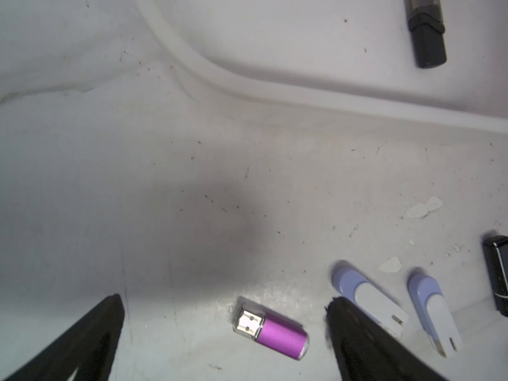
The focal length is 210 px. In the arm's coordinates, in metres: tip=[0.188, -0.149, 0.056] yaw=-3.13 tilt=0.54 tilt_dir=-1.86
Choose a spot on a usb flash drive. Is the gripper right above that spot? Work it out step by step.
Usb flash drive: at (355, 287)
Going straight down, the gripper lands at: (217, 275)
Error right in the image ≈ 0.090 m
Error up in the image ≈ -0.010 m
Image right, in the arm's axes = (cos(yaw), sin(yaw)) = (cos(-3.13), sin(-3.13)) = (-1.000, -0.012)
Image up, in the arm's axes = (-sin(yaw), cos(yaw)) = (0.012, -1.000)
Move = error right * image right + error up * image up = 0.090 * (-1.000, -0.012) + (-0.010) * (0.012, -1.000) = (-0.090, 0.009) m
Target = tip + move = (0.188, -0.149) + (-0.090, 0.009) = (0.098, -0.140) m
Length of the move = sqrt((-0.090)^2 + 0.009^2) = 0.090 m
Lined up (within 0.02 m)? 0.090 >= 0.02, so no
